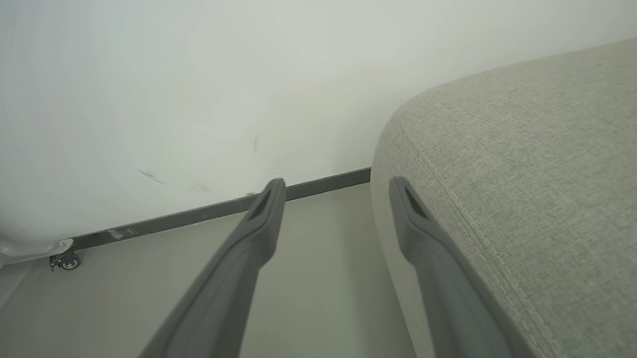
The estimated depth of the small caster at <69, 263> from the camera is 67.7 centimetres.
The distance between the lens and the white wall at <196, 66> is 46.9 centimetres.
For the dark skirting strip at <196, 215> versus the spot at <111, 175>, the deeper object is the dark skirting strip at <196, 215>.
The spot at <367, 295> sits 48.0 centimetres from the camera.
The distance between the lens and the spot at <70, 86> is 46.9 centimetres.
